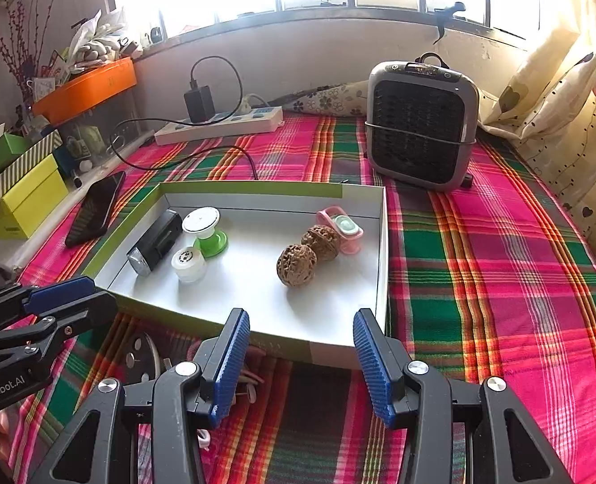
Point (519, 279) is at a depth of 18.0 cm.
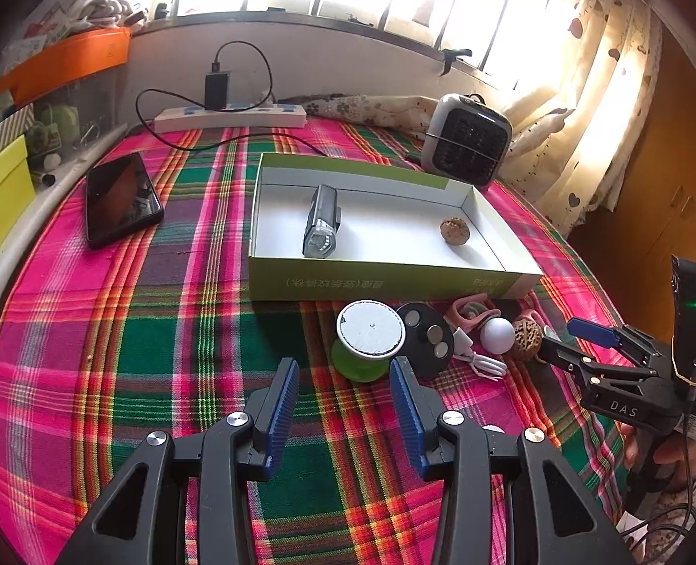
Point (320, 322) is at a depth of 16.7 cm.
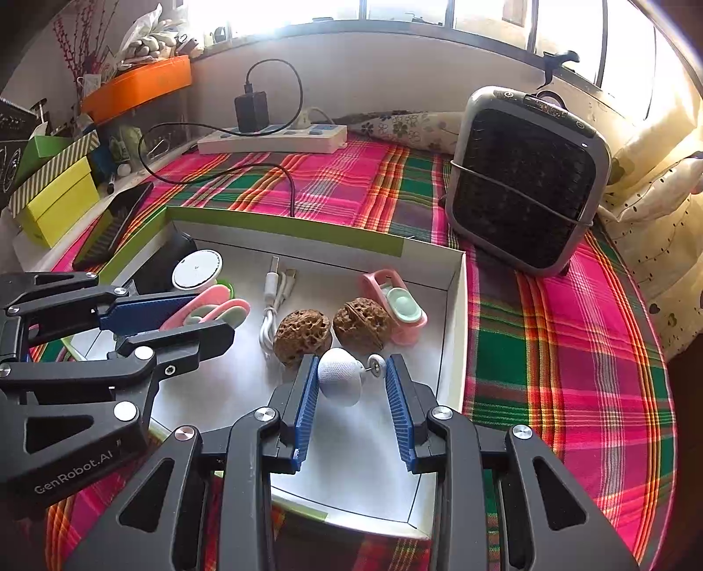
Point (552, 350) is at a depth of 14.5 cm.
